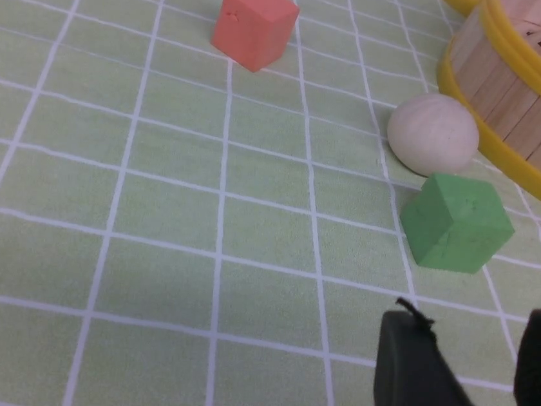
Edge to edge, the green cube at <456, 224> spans 0.05 m.
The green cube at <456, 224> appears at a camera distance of 0.27 m.
